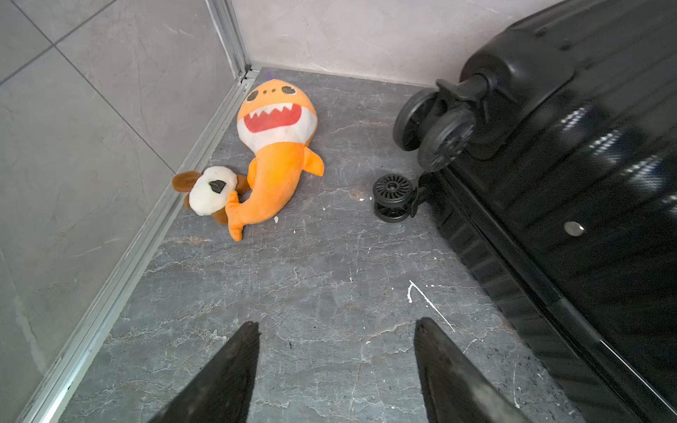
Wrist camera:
1. How deep is the orange plush toy @ (276, 116) relative to the fingertips, in the gripper's pointing direction? Tell me briefly.
Approx. 276mm.
2. Tell me if the tool tip is pointed at the wheel @ (417, 108) with no more than 40mm of miss. (yes/no)
No
3. Work out how far the wheel @ (417, 108) is from the camera's viewpoint. Tell me briefly.
Looks like 183mm.
4. What is the lateral distance, with direction, from the gripper tips to the orange plush toy @ (276, 116)? Tell me briefly.
83mm left to line up with the orange plush toy @ (276, 116).
